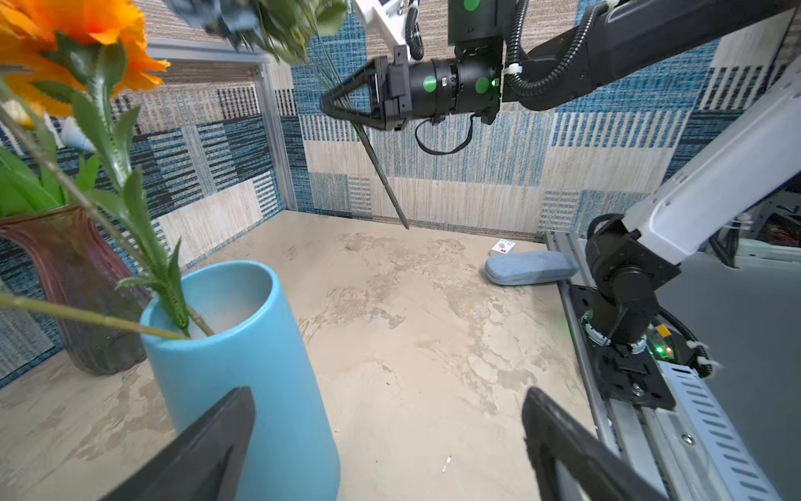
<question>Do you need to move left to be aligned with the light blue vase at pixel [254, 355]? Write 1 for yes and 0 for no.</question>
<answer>1</answer>
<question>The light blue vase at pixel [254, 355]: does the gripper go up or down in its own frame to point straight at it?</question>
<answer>down</answer>
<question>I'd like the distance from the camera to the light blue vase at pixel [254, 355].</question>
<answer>~145 mm</answer>
